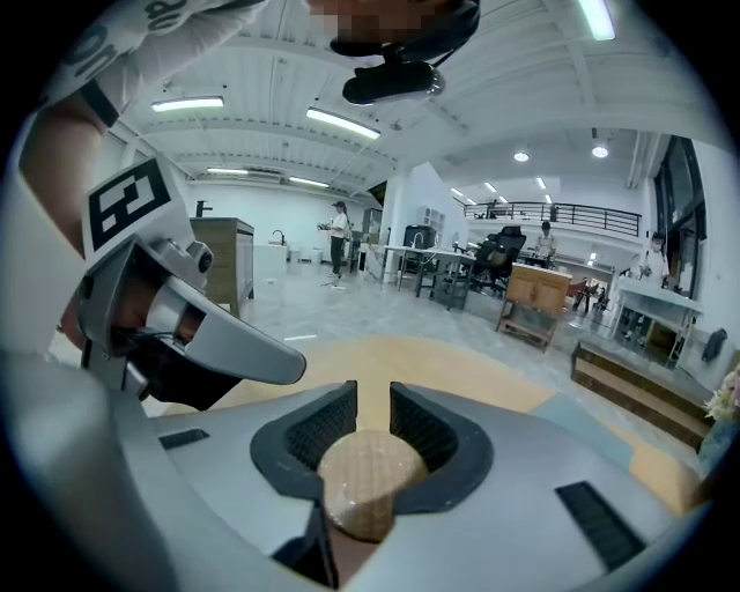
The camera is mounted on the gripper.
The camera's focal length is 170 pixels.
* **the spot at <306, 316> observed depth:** 1.51 m
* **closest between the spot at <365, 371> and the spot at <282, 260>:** the spot at <365, 371>
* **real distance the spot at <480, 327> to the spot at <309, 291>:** 2.16 m
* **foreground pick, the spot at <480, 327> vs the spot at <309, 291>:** the spot at <480, 327>
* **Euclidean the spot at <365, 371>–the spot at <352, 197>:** 5.85 m
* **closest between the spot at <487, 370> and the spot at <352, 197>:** the spot at <487, 370>
